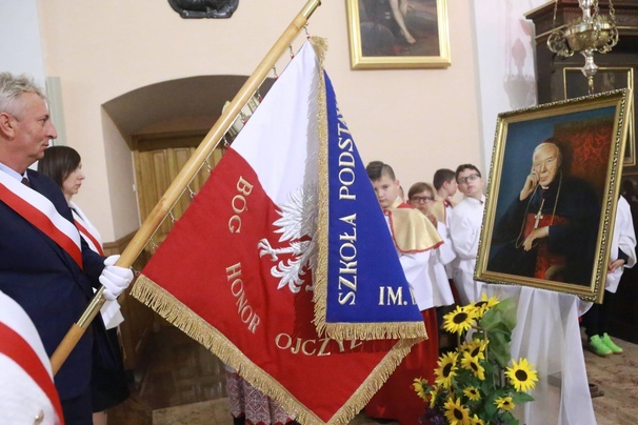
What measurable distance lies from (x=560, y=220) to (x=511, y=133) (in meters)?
0.52

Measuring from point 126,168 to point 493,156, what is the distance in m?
3.98

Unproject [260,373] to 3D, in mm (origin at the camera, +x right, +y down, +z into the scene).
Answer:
(-209, 577, 1767)

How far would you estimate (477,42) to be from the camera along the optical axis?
4845 millimetres

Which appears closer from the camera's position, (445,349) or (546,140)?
(546,140)

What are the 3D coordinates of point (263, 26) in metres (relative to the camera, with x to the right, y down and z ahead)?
(-0.47, -1.56, 4.26)

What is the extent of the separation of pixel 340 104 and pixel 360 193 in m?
2.85

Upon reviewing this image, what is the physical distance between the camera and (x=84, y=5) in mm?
3886

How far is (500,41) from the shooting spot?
490 centimetres

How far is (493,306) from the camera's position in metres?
2.12

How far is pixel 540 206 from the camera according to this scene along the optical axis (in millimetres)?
2189

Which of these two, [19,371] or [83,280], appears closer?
[19,371]

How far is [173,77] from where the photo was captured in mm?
4084

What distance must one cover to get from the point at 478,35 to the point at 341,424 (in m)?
4.09

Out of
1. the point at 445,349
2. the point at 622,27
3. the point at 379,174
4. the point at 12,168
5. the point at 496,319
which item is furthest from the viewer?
the point at 622,27

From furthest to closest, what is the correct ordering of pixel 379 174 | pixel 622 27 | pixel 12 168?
pixel 622 27
pixel 379 174
pixel 12 168

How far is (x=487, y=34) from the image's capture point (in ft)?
15.9

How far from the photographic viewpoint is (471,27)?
4.89 m

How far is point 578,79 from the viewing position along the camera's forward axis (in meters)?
4.78

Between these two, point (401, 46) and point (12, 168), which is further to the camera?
point (401, 46)

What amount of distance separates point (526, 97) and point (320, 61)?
3.70 m

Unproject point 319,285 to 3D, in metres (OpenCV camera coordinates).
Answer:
(0.00, 0.25, 1.72)

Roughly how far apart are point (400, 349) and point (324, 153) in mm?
790
